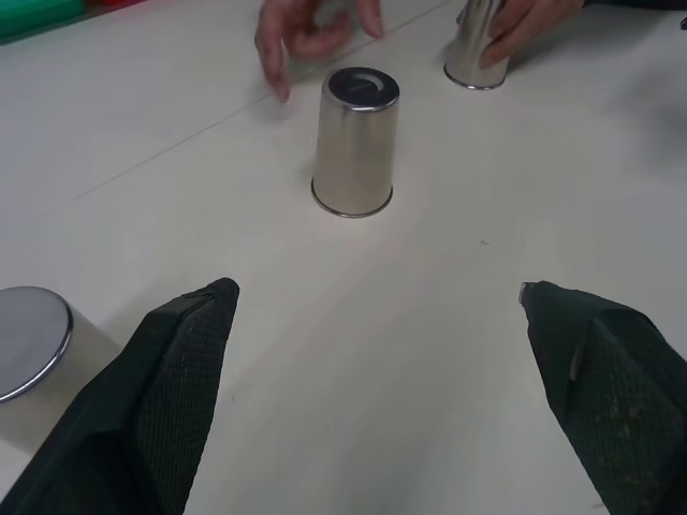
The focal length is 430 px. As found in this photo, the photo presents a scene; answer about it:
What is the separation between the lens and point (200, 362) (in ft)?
0.255

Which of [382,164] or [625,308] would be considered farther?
[382,164]

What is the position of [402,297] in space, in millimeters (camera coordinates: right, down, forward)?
(34, 22, 247)

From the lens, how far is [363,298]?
24.6 cm

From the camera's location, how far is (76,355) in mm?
159

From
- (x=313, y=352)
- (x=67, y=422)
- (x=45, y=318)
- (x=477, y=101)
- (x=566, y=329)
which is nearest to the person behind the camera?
(x=67, y=422)

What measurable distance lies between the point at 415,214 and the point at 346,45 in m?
0.219

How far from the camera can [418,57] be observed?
1.336 feet

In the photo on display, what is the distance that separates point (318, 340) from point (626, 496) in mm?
173

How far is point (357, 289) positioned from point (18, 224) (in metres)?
0.219

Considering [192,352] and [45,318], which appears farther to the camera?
[45,318]

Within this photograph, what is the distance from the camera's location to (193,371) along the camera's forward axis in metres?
0.075

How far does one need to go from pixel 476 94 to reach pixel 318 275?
242 millimetres

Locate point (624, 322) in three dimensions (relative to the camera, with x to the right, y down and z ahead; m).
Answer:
(0.047, 0.010, 0.069)

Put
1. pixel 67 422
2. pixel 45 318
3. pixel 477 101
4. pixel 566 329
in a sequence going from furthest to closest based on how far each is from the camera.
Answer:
pixel 477 101 → pixel 45 318 → pixel 566 329 → pixel 67 422

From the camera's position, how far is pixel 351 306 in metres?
0.243

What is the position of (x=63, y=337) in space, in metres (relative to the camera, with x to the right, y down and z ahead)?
(-0.103, 0.029, 0.154)

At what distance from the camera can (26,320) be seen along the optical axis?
0.156 metres

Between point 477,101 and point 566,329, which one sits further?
point 477,101

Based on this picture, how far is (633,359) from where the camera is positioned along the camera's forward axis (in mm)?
62

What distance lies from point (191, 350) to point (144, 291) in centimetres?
19.0

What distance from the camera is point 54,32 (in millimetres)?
398

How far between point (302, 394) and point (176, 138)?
0.221m
